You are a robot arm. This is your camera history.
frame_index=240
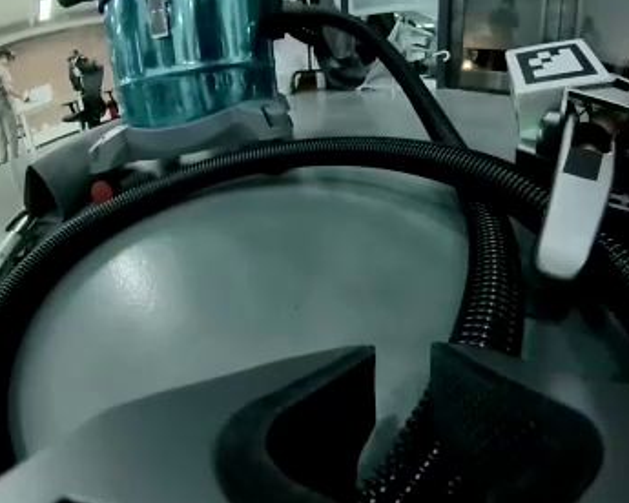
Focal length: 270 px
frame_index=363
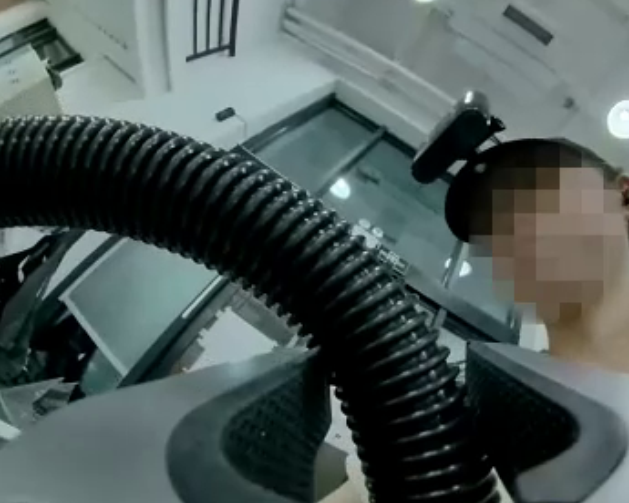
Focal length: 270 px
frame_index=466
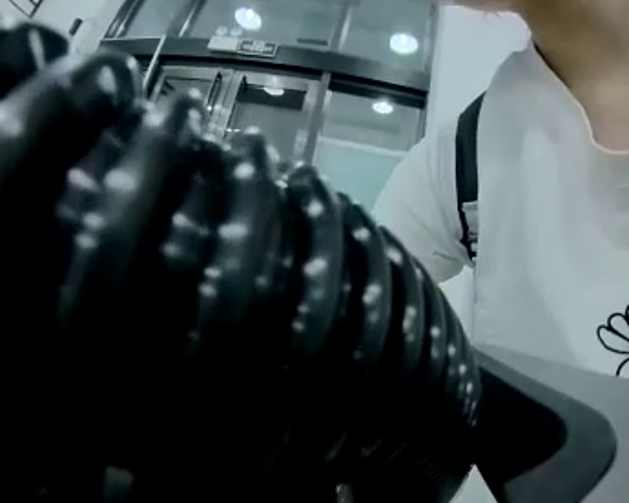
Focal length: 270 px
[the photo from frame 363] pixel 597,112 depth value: 79.0 inches.
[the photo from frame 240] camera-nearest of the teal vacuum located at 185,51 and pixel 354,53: The teal vacuum located at 185,51.
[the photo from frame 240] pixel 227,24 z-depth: 13.9 inches.
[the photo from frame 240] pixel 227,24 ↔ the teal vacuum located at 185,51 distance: 3.0 inches.
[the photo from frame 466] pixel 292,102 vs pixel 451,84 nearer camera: Pixel 451,84.
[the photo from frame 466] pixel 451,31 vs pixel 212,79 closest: Pixel 451,31.
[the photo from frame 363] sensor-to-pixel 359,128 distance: 137.8 inches.
